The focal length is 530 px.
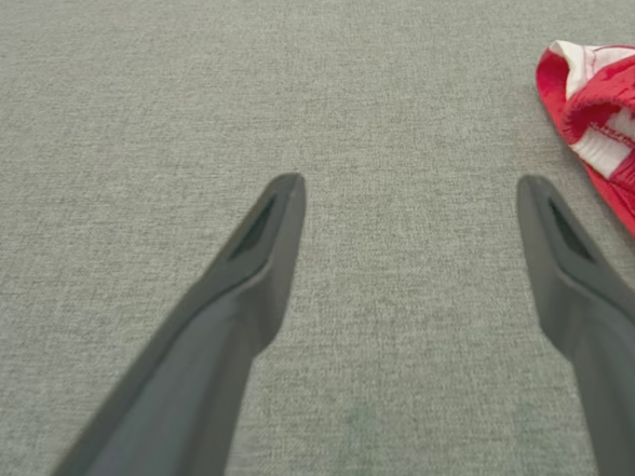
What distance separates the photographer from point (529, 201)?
0.310ft

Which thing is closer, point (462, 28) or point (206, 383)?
point (206, 383)

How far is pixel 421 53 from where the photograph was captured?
0.258 metres

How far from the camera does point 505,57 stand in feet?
0.812

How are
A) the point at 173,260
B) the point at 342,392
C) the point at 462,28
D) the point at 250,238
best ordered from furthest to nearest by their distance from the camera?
the point at 462,28, the point at 173,260, the point at 342,392, the point at 250,238

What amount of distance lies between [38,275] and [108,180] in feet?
0.150

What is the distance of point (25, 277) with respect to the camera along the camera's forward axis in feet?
0.656

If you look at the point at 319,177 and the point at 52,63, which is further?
the point at 52,63

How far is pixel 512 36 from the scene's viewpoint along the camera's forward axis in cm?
26.1

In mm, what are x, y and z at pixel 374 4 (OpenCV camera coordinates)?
(34, -142, 301)

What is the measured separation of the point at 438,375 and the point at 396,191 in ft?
0.236

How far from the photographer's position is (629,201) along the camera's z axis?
0.564 ft

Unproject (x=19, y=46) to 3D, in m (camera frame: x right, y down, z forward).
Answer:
(-0.168, -0.109, 0.309)

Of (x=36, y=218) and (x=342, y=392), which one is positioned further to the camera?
(x=36, y=218)

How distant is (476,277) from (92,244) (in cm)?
13.8

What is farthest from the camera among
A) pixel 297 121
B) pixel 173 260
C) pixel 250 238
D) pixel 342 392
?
pixel 297 121

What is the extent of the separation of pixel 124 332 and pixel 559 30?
9.90 inches

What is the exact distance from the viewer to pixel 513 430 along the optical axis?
0.148 m

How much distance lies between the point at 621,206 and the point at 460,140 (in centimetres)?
6.9

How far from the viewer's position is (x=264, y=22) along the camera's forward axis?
11.67 inches

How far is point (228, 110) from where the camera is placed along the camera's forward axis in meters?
0.243

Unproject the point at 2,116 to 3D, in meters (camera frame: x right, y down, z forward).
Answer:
(-0.147, -0.058, 0.262)

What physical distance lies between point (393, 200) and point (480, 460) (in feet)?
0.304
